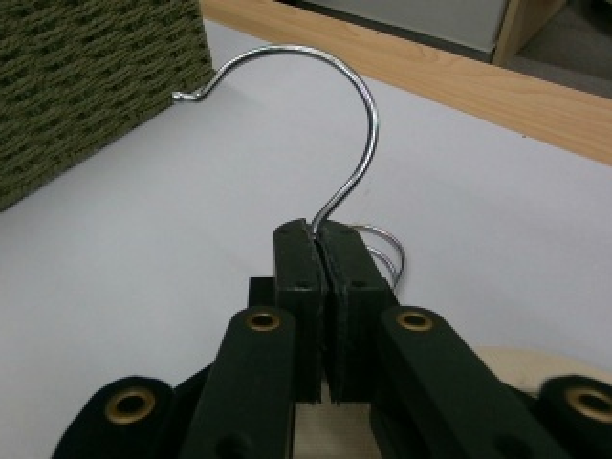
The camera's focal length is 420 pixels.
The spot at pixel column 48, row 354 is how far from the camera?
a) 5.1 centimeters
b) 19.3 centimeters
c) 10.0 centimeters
b
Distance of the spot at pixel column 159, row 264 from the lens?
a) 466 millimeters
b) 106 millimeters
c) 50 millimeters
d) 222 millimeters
d
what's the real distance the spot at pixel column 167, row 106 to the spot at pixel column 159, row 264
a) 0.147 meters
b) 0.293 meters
a
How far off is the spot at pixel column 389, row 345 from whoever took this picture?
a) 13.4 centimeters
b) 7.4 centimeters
b
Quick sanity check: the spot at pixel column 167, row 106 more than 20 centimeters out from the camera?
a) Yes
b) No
a
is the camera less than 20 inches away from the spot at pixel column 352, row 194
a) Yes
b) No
a
